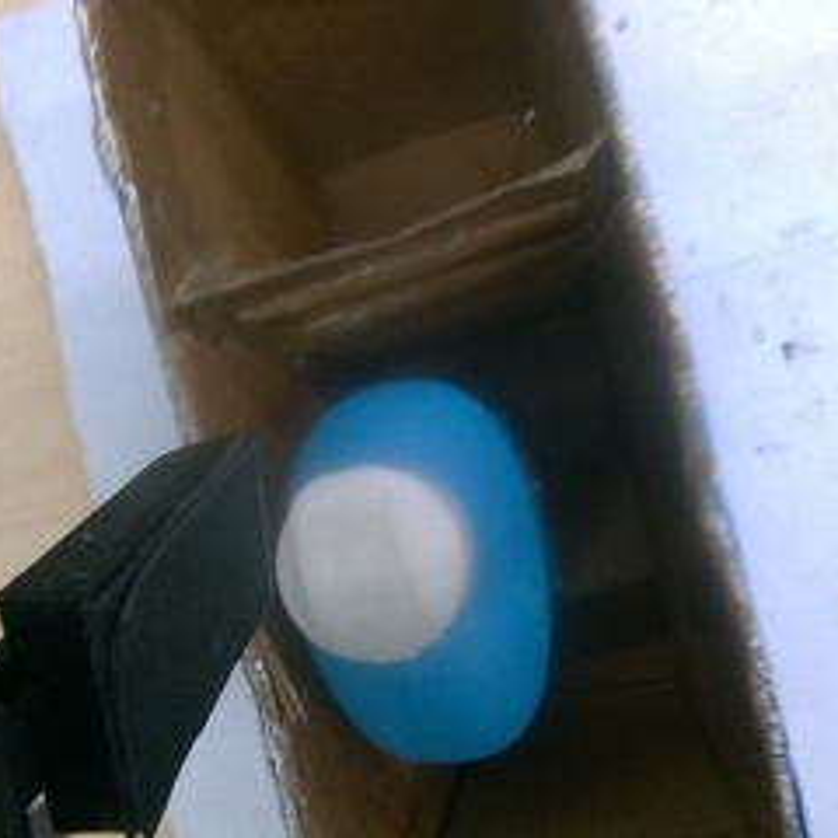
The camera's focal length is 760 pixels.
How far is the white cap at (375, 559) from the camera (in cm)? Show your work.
Real size: about 3.2 cm
Opposite edges: (375, 469), (375, 661)
Size in pixels = 661 - 469 = 192 px
Depth = focal length * real size / size in pixels = 760 * 3.2 / 192 = 12.7 cm
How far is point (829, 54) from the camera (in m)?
0.316
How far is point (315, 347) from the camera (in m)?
0.230
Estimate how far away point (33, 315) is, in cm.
35.6
